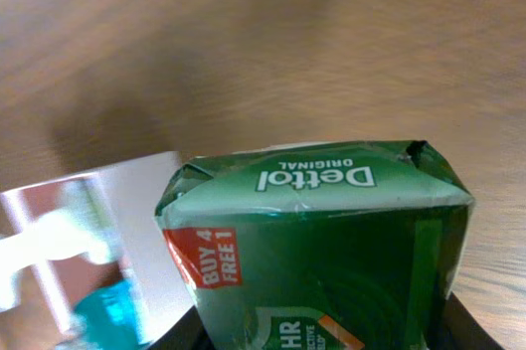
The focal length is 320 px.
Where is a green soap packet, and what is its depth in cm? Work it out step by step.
Position in the image: (314, 230)
Edge pixels: (168, 245), (461, 245)
Size in pixels = 461 − 168 = 293 px
Actual size ≈ 5.2 cm
Distance = focal length × actual size / size in pixels = 320 × 5.2 / 293 = 5.7 cm
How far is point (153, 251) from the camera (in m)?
0.32
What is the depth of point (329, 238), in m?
0.06
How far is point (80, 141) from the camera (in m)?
0.44
